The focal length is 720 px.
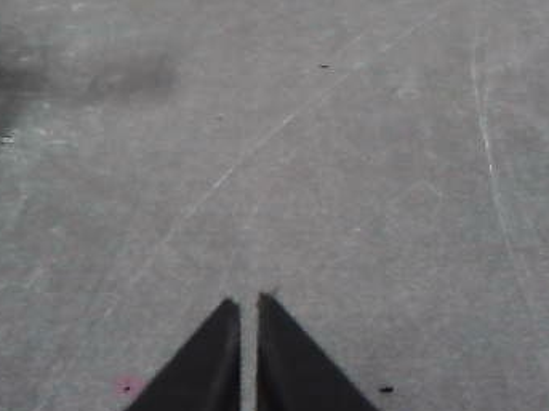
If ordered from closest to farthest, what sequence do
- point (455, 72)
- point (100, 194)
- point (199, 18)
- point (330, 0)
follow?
point (100, 194) → point (455, 72) → point (199, 18) → point (330, 0)

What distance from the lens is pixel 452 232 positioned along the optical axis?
33.0 cm

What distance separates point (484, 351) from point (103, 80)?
0.267 metres

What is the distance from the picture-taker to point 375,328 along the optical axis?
11.12 inches

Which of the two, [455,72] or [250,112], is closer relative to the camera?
[250,112]

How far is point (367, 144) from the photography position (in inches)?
15.12

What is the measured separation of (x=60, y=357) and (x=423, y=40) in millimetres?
333

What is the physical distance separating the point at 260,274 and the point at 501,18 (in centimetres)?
32.5

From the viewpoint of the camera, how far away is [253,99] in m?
0.416

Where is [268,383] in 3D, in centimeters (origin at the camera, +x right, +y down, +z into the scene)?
(-0.1, 2.5, 10.3)

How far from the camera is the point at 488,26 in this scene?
51.0 centimetres

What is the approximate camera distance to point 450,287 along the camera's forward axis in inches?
11.93

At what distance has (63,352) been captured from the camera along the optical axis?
26.6 cm

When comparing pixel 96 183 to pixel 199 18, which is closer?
pixel 96 183

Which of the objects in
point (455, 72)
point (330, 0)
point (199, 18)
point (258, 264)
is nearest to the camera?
point (258, 264)

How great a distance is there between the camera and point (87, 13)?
502 millimetres

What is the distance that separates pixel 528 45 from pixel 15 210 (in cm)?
34.9

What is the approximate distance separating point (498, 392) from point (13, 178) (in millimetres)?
234

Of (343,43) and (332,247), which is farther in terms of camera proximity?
(343,43)

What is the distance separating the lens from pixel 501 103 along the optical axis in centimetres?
42.4

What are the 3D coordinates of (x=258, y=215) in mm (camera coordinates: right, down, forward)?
(-7, 4, 333)

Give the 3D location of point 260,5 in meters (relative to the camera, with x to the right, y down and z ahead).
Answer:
(-0.011, -0.149, 0.528)

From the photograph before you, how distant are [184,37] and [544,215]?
0.259 m
